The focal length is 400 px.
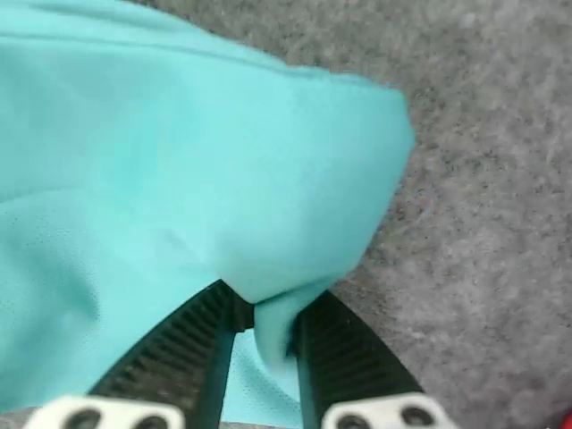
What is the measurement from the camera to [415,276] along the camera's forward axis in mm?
164

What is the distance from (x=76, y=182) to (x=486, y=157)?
0.473ft

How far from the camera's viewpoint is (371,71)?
5.22 inches

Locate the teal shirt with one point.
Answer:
(180, 180)

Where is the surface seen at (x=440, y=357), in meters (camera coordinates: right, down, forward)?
(0.065, 0.064, 0.182)

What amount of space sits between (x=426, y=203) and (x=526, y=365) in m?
0.10

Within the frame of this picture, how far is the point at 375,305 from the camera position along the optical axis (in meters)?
0.17

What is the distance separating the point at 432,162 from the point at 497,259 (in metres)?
0.05

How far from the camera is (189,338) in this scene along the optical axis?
9.6 cm

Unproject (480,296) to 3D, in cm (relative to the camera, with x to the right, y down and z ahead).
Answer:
(7.7, 3.4, 16.8)

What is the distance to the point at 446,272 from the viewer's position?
6.44 inches

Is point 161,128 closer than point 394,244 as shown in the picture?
Yes

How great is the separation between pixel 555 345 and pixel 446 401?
5.5cm

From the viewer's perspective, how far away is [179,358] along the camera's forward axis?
88 millimetres

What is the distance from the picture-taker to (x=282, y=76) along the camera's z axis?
119mm

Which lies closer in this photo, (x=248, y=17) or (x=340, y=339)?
(x=340, y=339)

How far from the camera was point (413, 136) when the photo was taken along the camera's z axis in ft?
0.46

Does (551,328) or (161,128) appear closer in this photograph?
(161,128)
